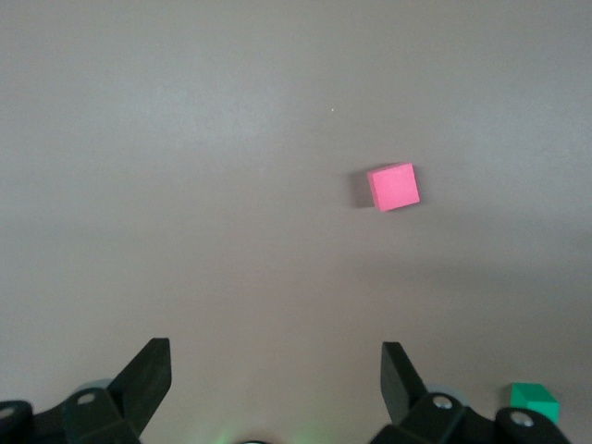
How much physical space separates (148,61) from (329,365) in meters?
0.607

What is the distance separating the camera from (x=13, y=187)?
631mm

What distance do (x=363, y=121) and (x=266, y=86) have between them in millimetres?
165

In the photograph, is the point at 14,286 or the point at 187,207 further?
the point at 14,286

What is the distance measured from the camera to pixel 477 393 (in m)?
0.644

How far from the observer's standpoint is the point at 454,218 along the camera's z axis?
1.932 ft

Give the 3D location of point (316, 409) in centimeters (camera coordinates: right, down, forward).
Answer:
(3.4, 34.6, 67.2)

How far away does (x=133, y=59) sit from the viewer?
1.890ft

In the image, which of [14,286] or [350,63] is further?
[14,286]

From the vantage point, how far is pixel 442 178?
578 mm

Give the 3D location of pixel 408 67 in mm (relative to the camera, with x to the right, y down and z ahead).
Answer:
(169, -245, 550)

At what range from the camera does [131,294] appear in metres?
0.655

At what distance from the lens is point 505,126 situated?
1.825 ft

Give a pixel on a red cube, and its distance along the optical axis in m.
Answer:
[393,187], 0.527 m

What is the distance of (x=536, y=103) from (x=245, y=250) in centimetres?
52.0

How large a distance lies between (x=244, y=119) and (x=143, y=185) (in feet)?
0.684

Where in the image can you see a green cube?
[535, 404]

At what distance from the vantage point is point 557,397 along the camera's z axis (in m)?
0.635

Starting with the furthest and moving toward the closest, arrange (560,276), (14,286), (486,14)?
1. (14,286)
2. (560,276)
3. (486,14)
